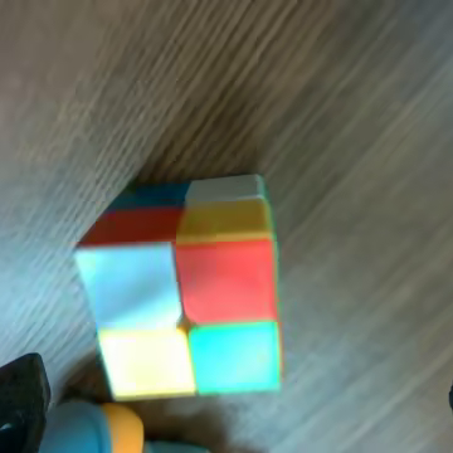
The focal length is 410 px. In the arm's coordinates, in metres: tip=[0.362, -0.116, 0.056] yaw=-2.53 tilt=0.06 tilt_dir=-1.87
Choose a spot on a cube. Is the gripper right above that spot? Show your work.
Cube: at (189, 283)
Going straight down, the gripper lands at: (250, 331)
Error right in the picture ≈ -0.015 m
Error up in the picture ≈ 0.015 m
Picture right, in the arm's axes = (cos(yaw), sin(yaw)) = (cos(-2.53), sin(-2.53)) = (-0.819, -0.574)
Picture up, in the arm's axes = (-sin(yaw), cos(yaw)) = (0.574, -0.819)
Move = error right × picture right + error up × picture up = -0.015 × (-0.819, -0.574) + 0.015 × (0.574, -0.819) = (0.021, -0.004) m
Target = tip + move = (0.362, -0.116) + (0.021, -0.004) = (0.383, -0.120) m
Distance to move = √(0.021² + (-0.004)²) = 0.021 m
Lined up (within 0.02 m)? 0.021 ≥ 0.02, so no
